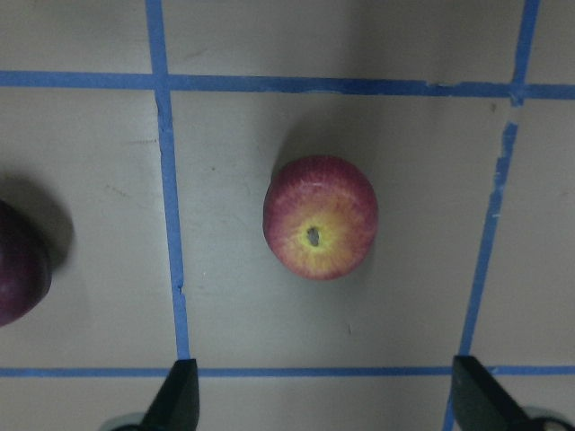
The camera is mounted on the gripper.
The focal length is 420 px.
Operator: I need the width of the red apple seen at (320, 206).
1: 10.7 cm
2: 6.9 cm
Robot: 2
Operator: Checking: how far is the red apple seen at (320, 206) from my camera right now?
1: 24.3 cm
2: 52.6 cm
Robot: 1
